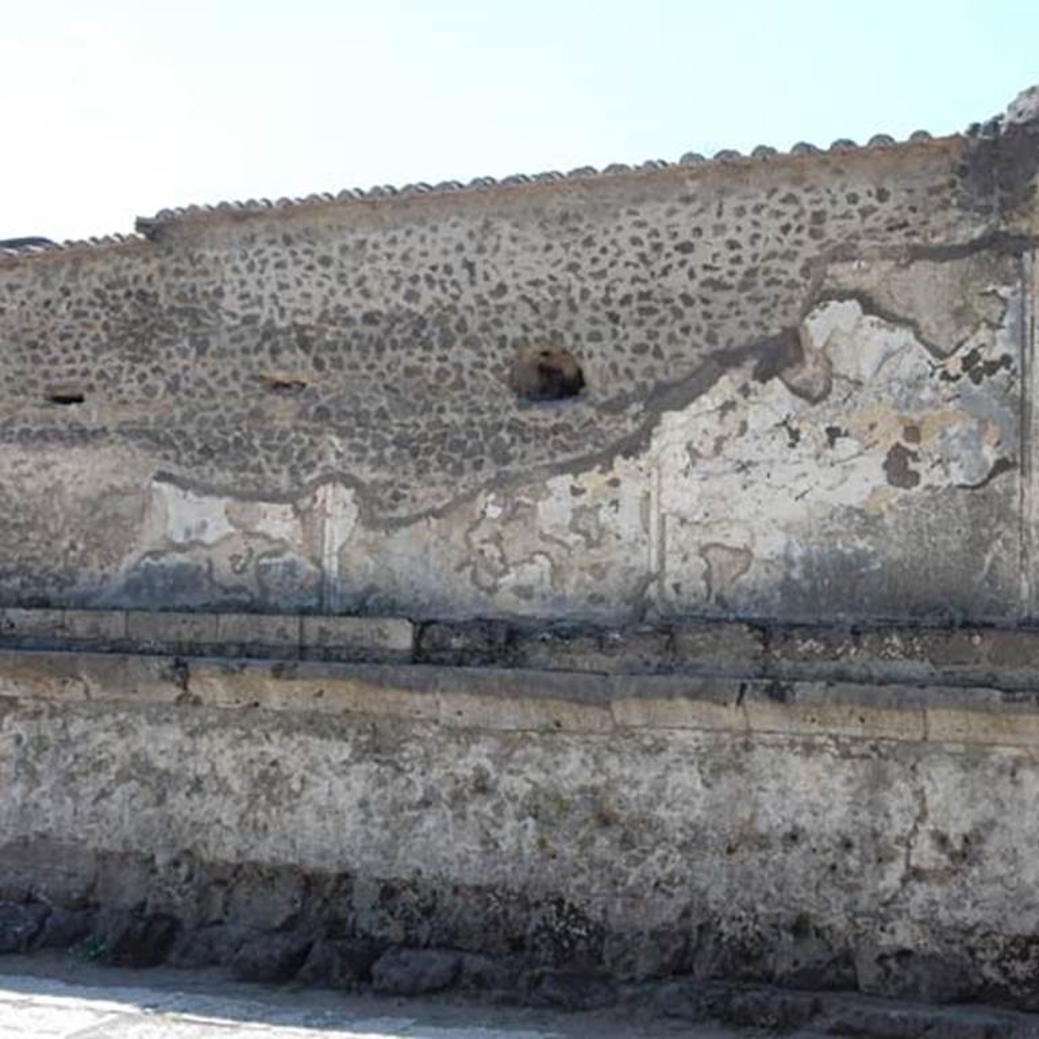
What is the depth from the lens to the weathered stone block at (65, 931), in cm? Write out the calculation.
Edge pixels: (41, 928), (90, 928)
True size across the view ≈ 25.6 cm
Apparent size = 90 - 41 = 49 px
Focal length ≈ 1500 px
Depth = focal length * true size / apparent size = 1500 * 25.6 / 49 = 783.7 cm
